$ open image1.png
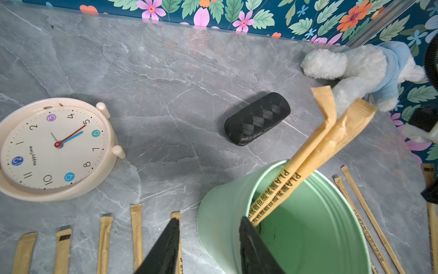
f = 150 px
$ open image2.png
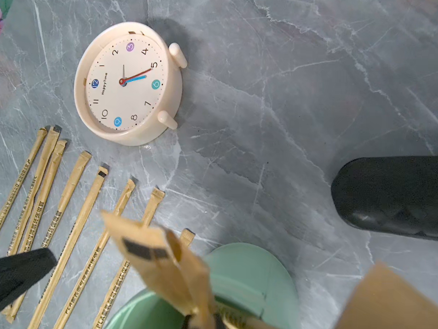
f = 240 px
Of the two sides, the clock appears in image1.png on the left.
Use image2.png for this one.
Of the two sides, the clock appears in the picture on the left.
